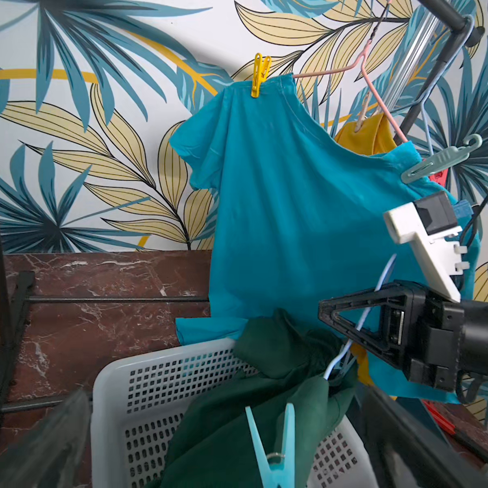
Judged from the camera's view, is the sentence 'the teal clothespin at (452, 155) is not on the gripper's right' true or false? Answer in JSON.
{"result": "false"}
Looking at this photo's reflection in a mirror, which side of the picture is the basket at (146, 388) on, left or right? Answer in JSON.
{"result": "right"}
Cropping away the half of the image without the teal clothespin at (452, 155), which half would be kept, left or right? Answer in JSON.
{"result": "right"}
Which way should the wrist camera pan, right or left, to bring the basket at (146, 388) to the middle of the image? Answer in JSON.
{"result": "left"}
